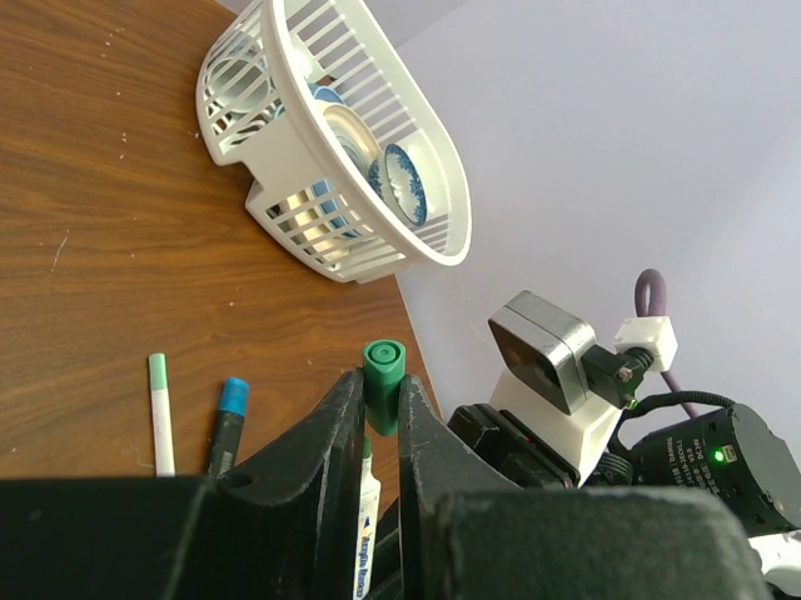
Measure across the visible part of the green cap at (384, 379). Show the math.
Physical span ≈ 2.8 cm
Edge pixels: (384, 340), (384, 434)
Apparent span = 434 - 340 = 94 px
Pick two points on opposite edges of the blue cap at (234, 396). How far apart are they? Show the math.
Physical span ≈ 3.0 cm
Edge pixels: (231, 411), (239, 379)
Apparent span = √((239 - 231)² + (411 - 379)²) = 33 px
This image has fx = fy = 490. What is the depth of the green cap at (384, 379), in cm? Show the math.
Depth = focal length · physical span / apparent span = 490 · 2.8 / 94 = 14.6 cm
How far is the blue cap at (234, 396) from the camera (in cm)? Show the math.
Depth = focal length · physical span / apparent span = 490 · 3.0 / 33 = 44.5 cm
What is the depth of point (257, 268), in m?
0.55
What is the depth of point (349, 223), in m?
0.54
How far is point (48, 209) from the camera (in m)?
0.37
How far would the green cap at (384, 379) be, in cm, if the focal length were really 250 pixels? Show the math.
Depth = focal length · physical span / apparent span = 250 · 2.8 / 94 = 7.4 cm
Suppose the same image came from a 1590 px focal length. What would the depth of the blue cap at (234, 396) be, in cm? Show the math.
Depth = focal length · physical span / apparent span = 1590 · 3.0 / 33 = 144.5 cm
